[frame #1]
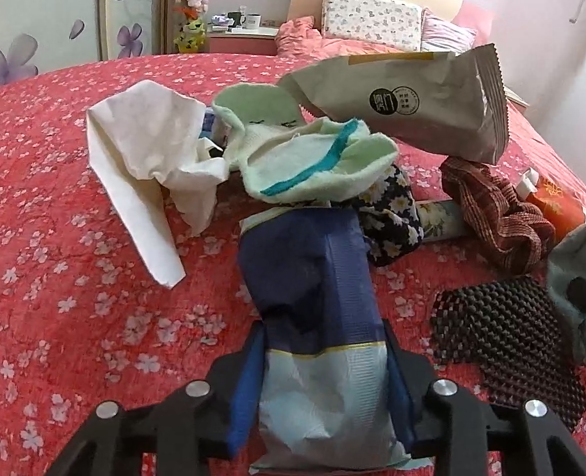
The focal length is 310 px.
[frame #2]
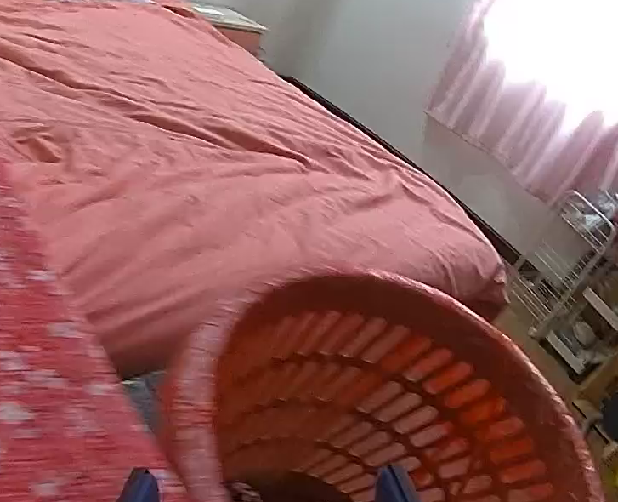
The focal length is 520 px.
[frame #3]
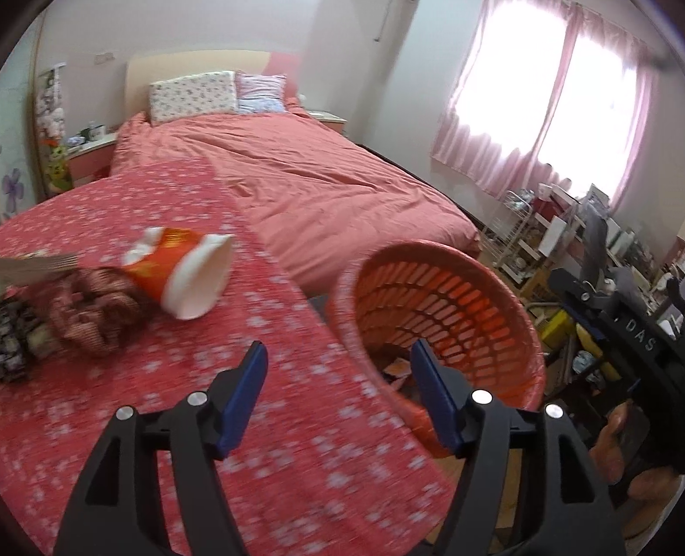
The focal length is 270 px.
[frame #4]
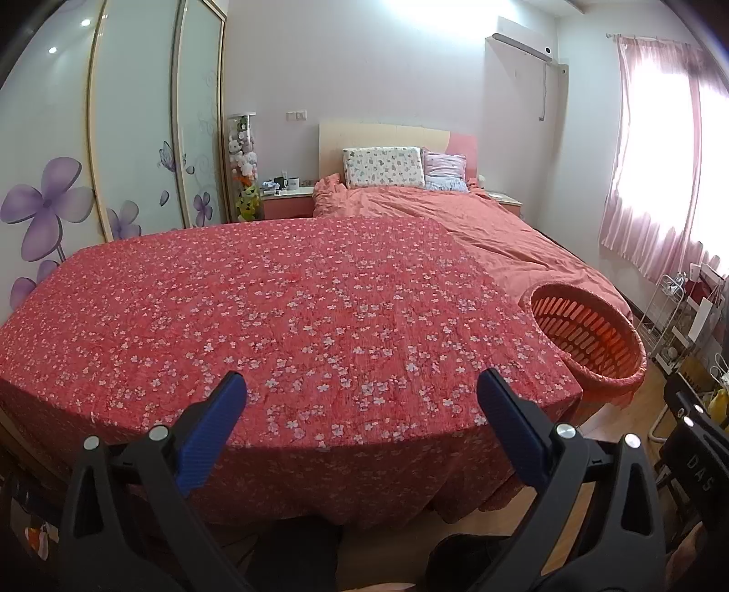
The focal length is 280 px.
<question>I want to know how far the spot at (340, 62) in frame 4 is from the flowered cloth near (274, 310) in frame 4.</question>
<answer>About 93.1 in apart.</answer>
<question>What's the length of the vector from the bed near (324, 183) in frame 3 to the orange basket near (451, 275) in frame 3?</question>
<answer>I get 29.1 in.</answer>
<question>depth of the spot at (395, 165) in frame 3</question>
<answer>103.8 in.</answer>
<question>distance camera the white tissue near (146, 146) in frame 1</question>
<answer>Depth: 4.8 in.</answer>
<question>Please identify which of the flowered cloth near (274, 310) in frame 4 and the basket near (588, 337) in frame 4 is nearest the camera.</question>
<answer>It looks like the flowered cloth is nearer.</answer>
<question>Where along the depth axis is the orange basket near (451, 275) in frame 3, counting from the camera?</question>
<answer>That's 14.2 in.</answer>
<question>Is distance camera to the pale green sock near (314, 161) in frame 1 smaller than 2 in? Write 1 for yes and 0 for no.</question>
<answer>0</answer>
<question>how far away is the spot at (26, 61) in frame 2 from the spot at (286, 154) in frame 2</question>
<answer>That's roughly 26.9 in.</answer>
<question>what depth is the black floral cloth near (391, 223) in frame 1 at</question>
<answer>It's roughly 5.2 in from the lens.</answer>
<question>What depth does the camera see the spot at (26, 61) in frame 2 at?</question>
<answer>Approximately 42.8 in.</answer>
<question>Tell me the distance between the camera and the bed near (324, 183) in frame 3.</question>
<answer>38.2 in from the camera.</answer>
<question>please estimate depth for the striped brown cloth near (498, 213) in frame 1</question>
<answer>It's roughly 5.8 in from the lens.</answer>
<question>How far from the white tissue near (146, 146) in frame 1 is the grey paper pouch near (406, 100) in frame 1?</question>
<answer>They're about 5.3 in apart.</answer>
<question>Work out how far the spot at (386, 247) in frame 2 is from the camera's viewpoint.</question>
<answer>Roughly 35.4 in from the viewpoint.</answer>
